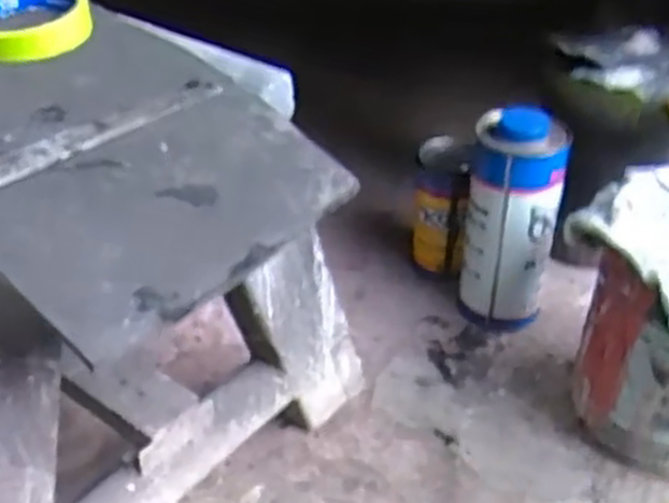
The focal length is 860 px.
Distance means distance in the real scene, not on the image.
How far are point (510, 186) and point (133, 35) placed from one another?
34.5cm

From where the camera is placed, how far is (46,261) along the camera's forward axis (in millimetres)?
402

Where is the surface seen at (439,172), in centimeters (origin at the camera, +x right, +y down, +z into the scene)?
(10.4, -7.7, 87.8)

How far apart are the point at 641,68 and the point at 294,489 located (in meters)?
0.490

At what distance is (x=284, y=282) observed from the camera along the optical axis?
2.134 feet

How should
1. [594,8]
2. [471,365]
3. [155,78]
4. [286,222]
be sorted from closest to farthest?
[286,222] < [155,78] < [471,365] < [594,8]

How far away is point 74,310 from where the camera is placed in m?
0.377

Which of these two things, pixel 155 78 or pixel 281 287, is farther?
pixel 281 287

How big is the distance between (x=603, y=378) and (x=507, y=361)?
0.124 metres

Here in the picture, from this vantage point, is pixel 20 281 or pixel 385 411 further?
pixel 385 411

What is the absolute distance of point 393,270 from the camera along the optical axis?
96.8cm

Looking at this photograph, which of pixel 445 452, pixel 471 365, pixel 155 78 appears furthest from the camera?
pixel 471 365

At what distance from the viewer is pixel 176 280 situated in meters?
0.403

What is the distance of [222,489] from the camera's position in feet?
2.309

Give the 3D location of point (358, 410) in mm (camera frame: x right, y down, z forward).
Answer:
(22, 146, 782)

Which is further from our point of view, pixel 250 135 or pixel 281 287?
pixel 281 287

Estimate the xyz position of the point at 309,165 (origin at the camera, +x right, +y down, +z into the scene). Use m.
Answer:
(-0.014, -0.047, 0.484)

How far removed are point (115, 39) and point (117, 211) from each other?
8.89 inches

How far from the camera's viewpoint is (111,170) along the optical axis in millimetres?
469

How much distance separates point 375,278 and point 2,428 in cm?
52.7

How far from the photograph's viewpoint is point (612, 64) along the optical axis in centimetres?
80.7

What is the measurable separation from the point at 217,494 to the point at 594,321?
0.345 meters

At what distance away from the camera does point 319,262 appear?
0.668 m
